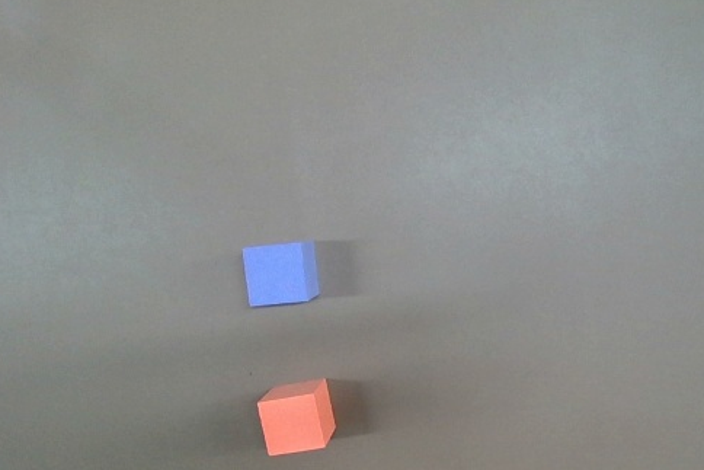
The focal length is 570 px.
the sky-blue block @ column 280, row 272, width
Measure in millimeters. 70mm
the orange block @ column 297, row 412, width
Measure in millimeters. 76mm
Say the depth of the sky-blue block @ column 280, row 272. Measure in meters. 0.57m
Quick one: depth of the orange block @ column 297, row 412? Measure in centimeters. 59cm
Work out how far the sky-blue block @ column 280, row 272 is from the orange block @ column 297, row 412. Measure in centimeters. 15cm
